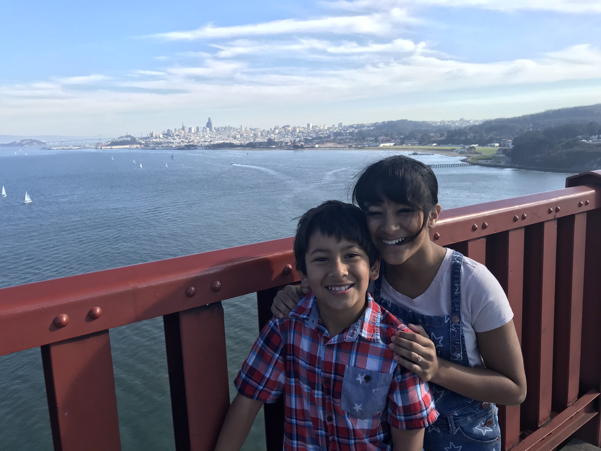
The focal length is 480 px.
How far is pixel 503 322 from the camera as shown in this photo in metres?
1.20

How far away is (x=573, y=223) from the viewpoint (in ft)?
6.44

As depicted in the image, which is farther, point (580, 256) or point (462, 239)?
point (580, 256)

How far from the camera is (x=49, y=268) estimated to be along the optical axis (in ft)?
66.6

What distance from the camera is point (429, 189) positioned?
4.18 feet

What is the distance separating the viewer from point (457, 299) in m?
1.24

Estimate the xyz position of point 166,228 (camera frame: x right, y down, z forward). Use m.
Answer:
(-7.77, 0.20, 27.59)

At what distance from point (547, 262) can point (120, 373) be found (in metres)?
12.3

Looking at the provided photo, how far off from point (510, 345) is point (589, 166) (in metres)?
52.6

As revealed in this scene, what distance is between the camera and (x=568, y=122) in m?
70.9

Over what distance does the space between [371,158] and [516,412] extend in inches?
43.1

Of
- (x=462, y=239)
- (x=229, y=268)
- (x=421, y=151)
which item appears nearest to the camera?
(x=229, y=268)

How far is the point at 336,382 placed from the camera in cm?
111

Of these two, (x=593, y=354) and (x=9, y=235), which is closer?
(x=593, y=354)

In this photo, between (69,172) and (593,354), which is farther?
(69,172)

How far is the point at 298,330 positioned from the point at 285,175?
5161 cm

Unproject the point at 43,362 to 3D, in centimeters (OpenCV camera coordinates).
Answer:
(-49, 26, 90)

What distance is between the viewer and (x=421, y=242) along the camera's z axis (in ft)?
4.24

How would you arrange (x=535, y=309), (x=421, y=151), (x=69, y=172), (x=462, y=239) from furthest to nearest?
(x=69, y=172), (x=421, y=151), (x=535, y=309), (x=462, y=239)

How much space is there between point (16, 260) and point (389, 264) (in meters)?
25.1

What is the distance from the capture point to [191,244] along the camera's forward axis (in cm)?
2309

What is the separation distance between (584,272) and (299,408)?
5.22ft

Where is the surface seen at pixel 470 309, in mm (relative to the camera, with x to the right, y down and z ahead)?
(439, 218, 1229)
